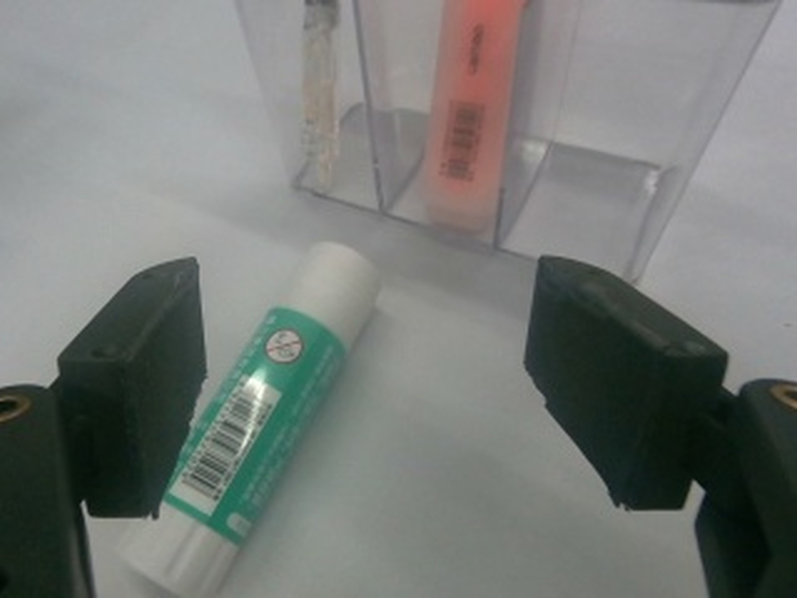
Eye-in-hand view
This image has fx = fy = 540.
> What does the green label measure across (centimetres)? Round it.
I'd say 2 centimetres.
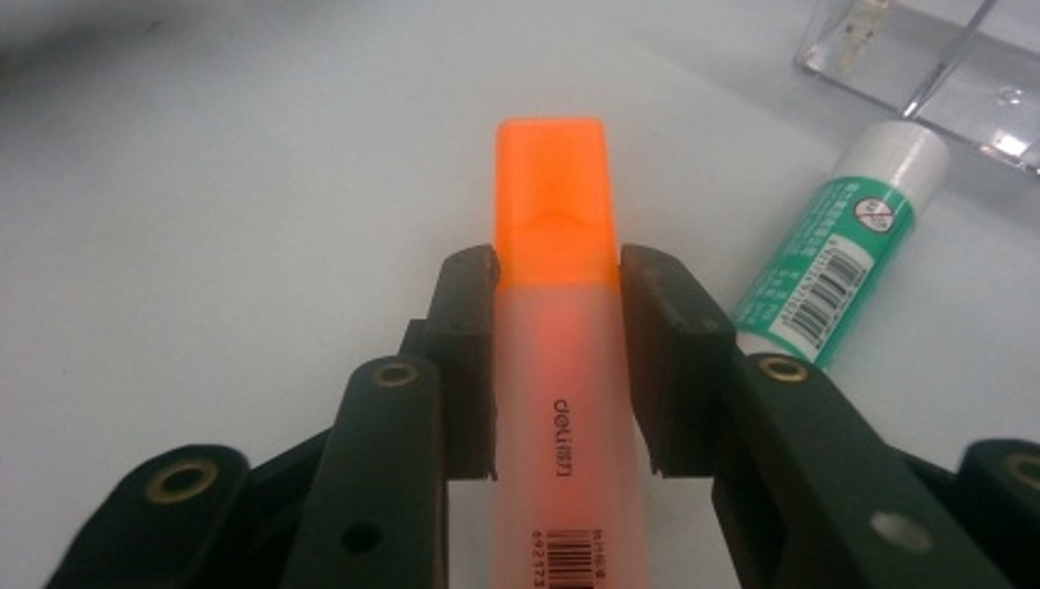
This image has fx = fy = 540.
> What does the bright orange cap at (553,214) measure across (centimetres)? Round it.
I'd say 2 centimetres.
